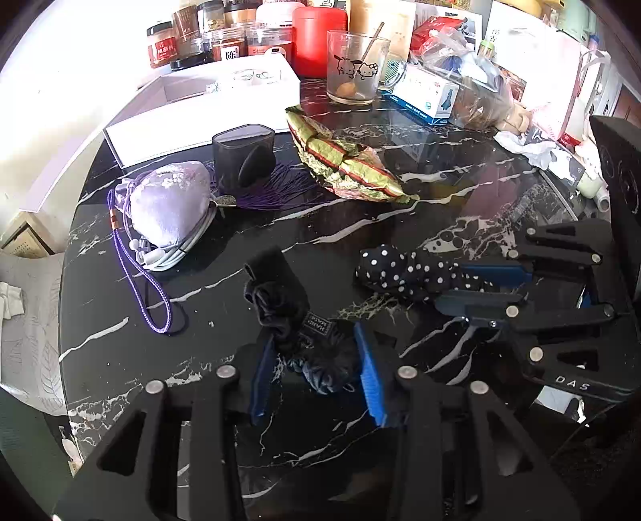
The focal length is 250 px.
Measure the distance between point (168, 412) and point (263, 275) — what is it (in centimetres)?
7.6

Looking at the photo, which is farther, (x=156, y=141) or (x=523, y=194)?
(x=523, y=194)

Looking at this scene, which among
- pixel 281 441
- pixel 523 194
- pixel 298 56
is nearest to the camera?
pixel 281 441

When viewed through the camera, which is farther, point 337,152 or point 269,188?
point 269,188

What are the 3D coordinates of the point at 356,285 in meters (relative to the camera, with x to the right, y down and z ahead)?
(0.024, 0.017, 0.150)

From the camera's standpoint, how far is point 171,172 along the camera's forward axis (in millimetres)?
141

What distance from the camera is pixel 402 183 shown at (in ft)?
0.686

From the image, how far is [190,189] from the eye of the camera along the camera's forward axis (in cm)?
13.9

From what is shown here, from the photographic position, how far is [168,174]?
0.447ft

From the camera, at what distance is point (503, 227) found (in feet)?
0.622

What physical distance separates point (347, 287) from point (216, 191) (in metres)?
0.128

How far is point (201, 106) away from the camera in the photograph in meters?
0.196

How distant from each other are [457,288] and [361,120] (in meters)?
0.248

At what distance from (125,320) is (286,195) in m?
0.153

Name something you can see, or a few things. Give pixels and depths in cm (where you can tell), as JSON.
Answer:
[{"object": "purple pouch", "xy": [172, 204], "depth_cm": 13.3}, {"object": "dark translucent cup", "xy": [244, 160], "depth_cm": 15.7}, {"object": "black scrunchie", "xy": [297, 321], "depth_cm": 11.4}, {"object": "open white box", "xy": [200, 112], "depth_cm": 20.1}, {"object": "glass mug", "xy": [357, 68]}, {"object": "foil snack packet", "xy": [349, 168], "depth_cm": 14.3}]

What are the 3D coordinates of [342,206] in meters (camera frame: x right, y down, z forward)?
(0.020, -0.039, 0.187)

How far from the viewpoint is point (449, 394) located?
66 millimetres

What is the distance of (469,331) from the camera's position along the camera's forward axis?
13.4cm
